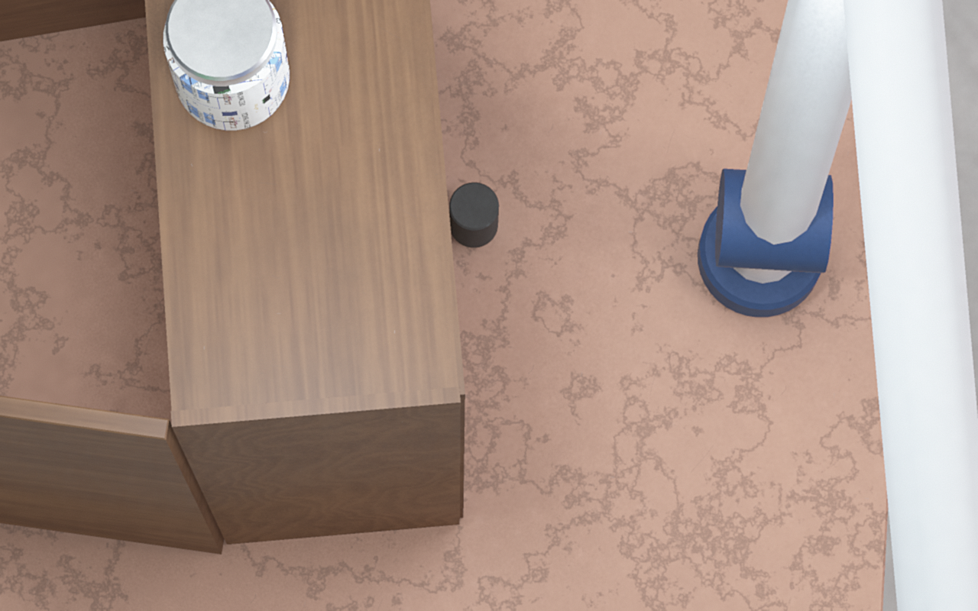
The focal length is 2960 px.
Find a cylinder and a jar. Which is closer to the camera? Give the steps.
Cylinder: pixel (474, 214), depth ≈ 241.5 cm
Jar: pixel (227, 60), depth ≈ 189.2 cm
Depths: 189.2 < 241.5
Answer: jar
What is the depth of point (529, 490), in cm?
242.1
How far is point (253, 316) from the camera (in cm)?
195.9
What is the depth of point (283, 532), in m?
2.38
